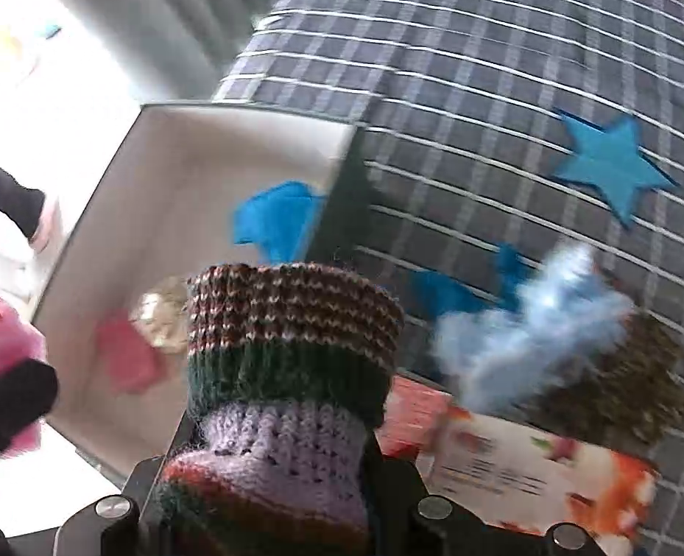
Distance of point column 104, row 121 from the lens?
1) 241 cm
2) 136 cm
-> 2)
Distance of point column 509, row 314 from the lens?
1) 27 cm
2) 14 cm
-> 1)
Distance of point column 554, row 289 from the lens?
1) 16 cm
2) 26 cm
-> 2)
Distance of point column 192, row 465 from the lens?
1) 15 cm
2) 8 cm
3) 4 cm
-> 2)
Distance of point column 457, row 230 from the lens?
1) 36 cm
2) 25 cm
-> 1)
